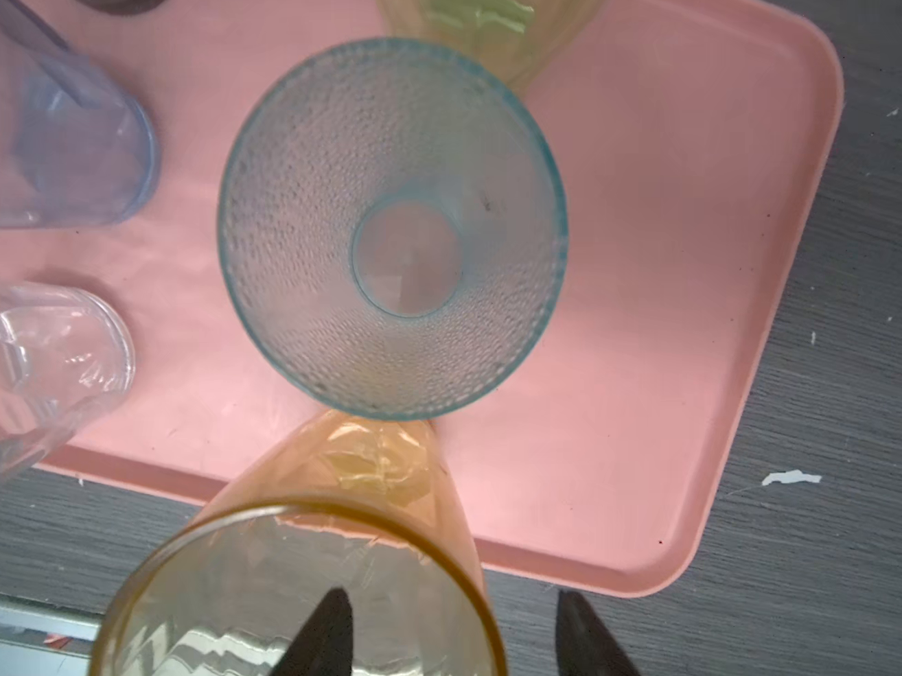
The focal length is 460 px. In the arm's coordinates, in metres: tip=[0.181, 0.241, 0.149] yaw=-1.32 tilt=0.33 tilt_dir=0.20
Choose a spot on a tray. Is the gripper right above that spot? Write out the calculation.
Tray: at (681, 290)
Going straight down, the gripper lands at: (448, 417)
Gap right in the picture ≈ 0.117 m
Gap up in the picture ≈ 0.059 m
Picture right, in the arm's axes = (cos(yaw), sin(yaw)) = (cos(-1.32), sin(-1.32)) = (0.248, -0.969)
Picture up, in the arm's axes = (-sin(yaw), cos(yaw)) = (0.969, 0.248)
Move = gap right × picture right + gap up × picture up = 0.117 × (0.248, -0.969) + 0.059 × (0.969, 0.248) = (0.086, -0.099) m
Goal = tip + move = (0.181, 0.241) + (0.086, -0.099) = (0.267, 0.142) m
Distance to move = √(0.086² + (-0.099)²) = 0.131 m
Lined up (within 0.02 m)? 0.131 ≥ 0.02, so no
